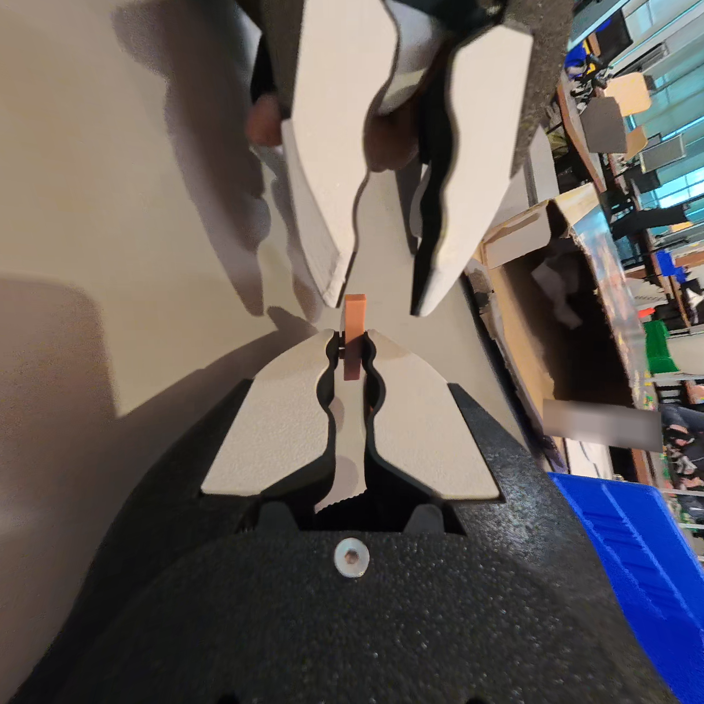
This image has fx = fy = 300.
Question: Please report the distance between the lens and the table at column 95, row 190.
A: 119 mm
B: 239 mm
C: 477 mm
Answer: A

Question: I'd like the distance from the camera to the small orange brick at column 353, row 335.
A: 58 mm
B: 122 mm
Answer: B

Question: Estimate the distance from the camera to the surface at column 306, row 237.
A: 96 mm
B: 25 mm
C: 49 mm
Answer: A

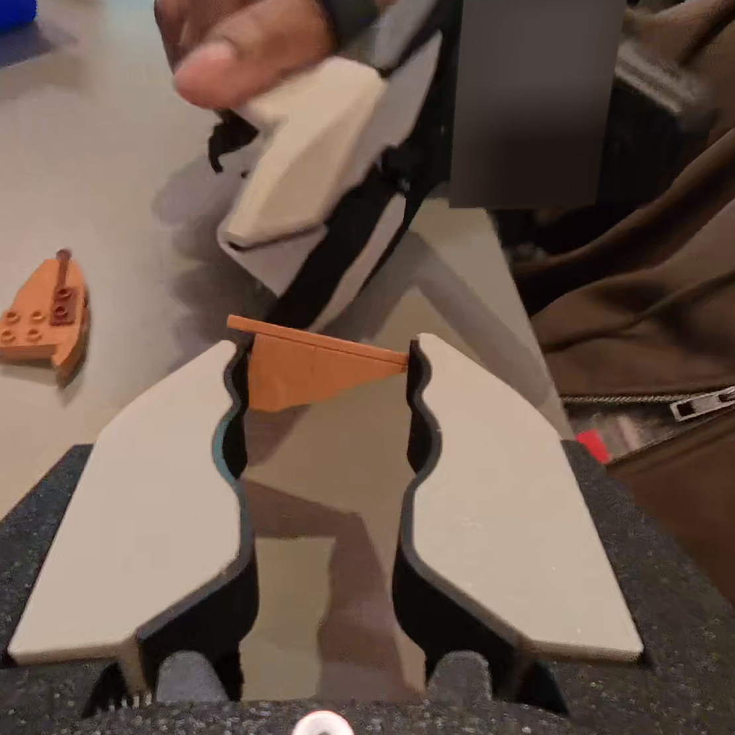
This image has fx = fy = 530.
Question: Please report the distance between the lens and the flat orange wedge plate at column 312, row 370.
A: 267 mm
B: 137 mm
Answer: B

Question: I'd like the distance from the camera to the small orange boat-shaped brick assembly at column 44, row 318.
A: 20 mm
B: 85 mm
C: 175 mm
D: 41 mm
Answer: C

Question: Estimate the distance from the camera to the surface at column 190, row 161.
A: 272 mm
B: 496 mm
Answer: A

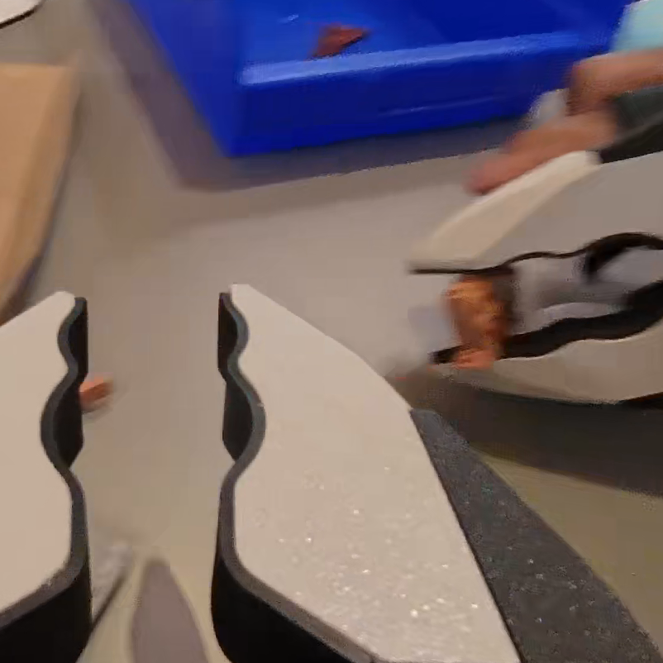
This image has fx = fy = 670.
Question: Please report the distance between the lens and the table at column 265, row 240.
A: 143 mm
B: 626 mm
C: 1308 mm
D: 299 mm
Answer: D

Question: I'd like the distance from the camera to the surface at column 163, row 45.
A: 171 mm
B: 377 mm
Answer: B

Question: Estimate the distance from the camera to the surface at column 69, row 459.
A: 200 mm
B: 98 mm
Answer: B

